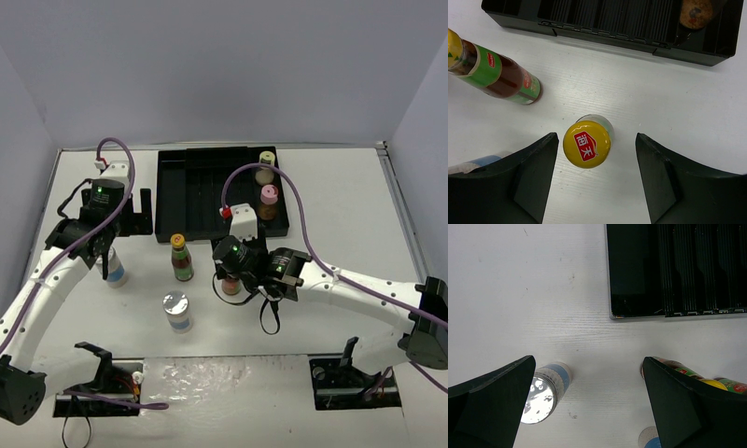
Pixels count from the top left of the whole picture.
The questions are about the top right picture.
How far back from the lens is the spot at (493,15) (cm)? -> 28.5 centimeters
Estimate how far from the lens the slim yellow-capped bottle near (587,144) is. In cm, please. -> 12.2 centimeters
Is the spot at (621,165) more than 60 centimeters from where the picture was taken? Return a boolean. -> false
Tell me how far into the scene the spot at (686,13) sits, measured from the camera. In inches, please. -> 12.3 inches
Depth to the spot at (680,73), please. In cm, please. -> 31.5 centimeters
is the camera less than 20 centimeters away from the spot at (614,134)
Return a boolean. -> false
